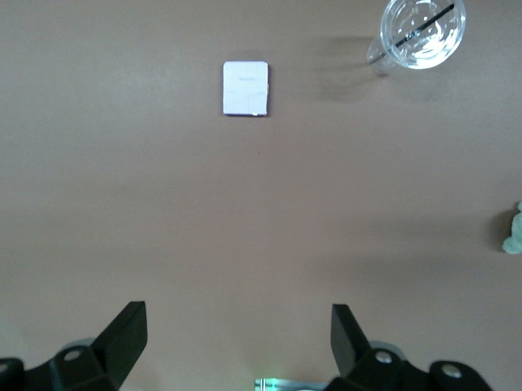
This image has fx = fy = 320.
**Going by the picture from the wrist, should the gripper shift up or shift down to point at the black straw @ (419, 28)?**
up

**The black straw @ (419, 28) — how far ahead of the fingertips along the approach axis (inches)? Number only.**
9.3

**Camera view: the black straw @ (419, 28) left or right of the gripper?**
right

